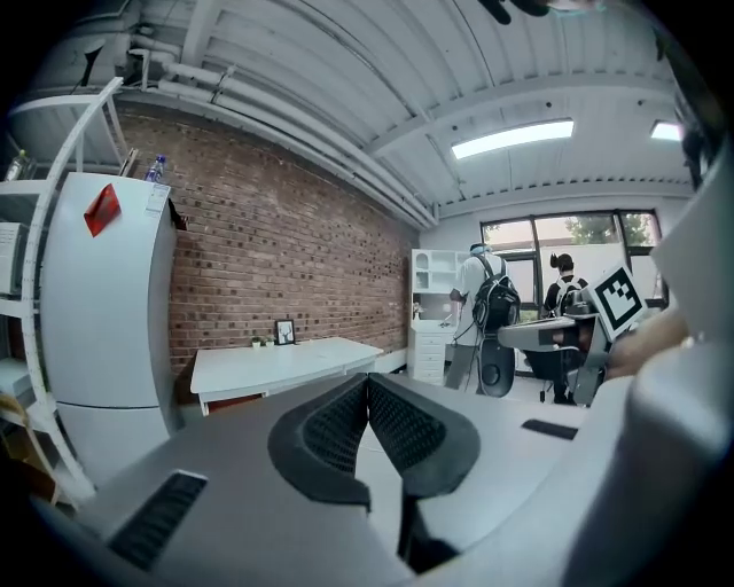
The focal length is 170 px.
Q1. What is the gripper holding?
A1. The gripper isn't holding anything.

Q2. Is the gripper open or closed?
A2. Closed, with the fingertips together.

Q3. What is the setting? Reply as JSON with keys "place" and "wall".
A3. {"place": "indoor room", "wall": "brick"}

Q4. For this image, determine the depth of the desk at x=281, y=364. (Unit: metres) A rough figure will do. Format: JSON
A4. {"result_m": 0.9}

